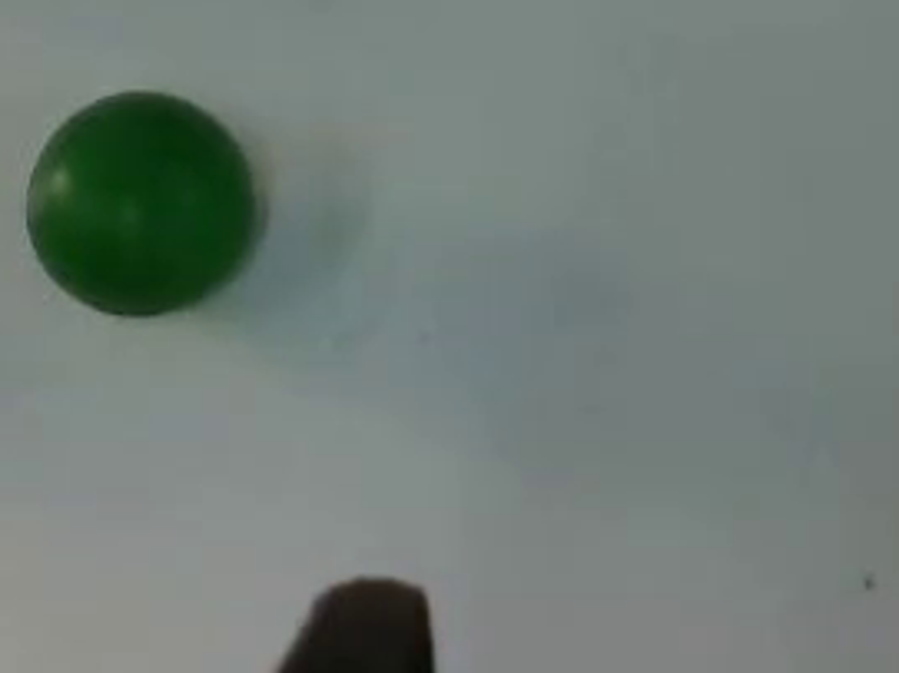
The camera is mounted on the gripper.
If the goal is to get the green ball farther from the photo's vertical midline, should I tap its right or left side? right
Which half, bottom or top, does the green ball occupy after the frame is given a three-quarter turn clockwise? bottom
